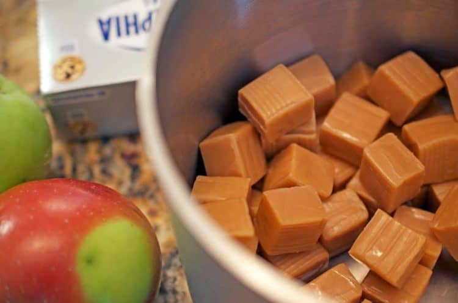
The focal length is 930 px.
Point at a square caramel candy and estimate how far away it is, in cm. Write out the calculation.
Position in the image: (389, 249)
Edges: (363, 229), (414, 268)
Size in pixels = √((414 - 363)² + (268 - 229)²) = 64 px
Physical size ≈ 2.0 cm
Depth = focal length × physical size / size in pixels = 930 × 2.0 / 64 = 29.1 cm
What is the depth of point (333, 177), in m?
0.320
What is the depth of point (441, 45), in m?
0.330
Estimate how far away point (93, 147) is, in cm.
35.9
